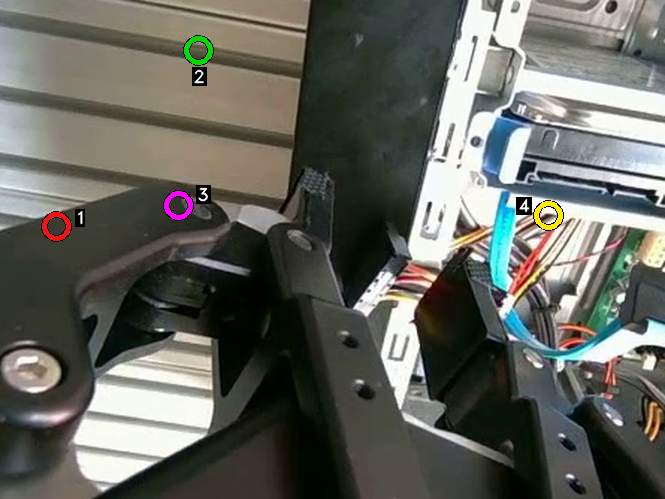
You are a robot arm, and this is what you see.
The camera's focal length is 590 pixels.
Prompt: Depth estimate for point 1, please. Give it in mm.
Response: 86 millimetres

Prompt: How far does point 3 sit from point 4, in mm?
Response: 259 millimetres

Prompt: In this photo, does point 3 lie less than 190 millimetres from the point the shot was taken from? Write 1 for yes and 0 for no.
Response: 1

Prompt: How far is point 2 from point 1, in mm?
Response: 256 millimetres

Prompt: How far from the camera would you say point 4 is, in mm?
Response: 320 millimetres

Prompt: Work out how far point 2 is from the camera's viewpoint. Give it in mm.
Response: 319 millimetres

